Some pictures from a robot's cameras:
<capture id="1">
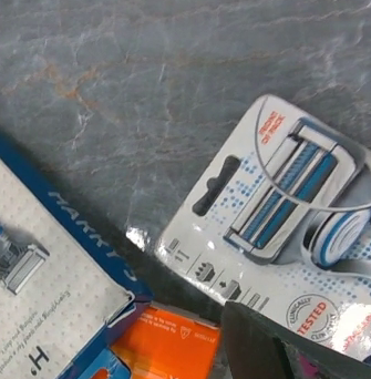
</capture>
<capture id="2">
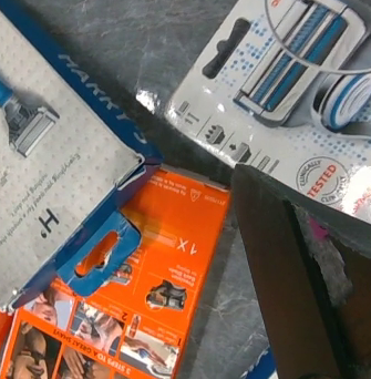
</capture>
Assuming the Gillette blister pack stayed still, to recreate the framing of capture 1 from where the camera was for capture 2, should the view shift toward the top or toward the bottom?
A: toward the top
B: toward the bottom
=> A
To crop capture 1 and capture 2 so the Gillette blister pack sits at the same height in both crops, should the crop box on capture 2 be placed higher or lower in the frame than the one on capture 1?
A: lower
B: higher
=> B
